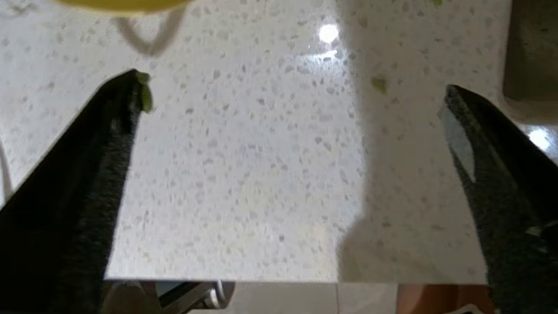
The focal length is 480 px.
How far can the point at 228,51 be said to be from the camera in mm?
212

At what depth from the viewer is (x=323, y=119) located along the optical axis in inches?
8.95

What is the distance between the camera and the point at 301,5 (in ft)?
0.647

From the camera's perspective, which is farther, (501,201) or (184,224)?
(184,224)

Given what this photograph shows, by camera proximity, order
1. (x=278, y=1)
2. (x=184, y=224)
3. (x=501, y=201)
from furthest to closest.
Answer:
(x=184, y=224) > (x=278, y=1) > (x=501, y=201)

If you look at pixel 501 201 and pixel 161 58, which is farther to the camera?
pixel 161 58

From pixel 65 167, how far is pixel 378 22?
15.0 centimetres

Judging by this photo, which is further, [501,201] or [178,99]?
[178,99]

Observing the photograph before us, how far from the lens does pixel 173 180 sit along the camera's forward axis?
258 millimetres

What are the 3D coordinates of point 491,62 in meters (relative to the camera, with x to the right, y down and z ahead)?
(0.089, -0.040, 0.204)

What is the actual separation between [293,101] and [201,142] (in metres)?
0.053

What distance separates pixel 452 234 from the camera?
255 millimetres

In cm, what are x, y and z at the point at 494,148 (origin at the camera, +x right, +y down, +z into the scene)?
(4.2, -0.2, 9.7)

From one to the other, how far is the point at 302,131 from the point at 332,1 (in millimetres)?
64

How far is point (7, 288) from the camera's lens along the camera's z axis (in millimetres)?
66

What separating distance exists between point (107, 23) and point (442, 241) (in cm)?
20.0

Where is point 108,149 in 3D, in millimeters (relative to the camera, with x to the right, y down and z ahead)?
(-34, -2, 93)

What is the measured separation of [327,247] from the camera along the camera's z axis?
269 millimetres

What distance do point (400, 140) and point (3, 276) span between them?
189 millimetres

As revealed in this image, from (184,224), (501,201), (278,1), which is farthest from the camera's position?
(184,224)

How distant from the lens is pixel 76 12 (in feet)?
0.700

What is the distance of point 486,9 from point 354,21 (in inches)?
2.04

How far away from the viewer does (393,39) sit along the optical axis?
7.95 inches
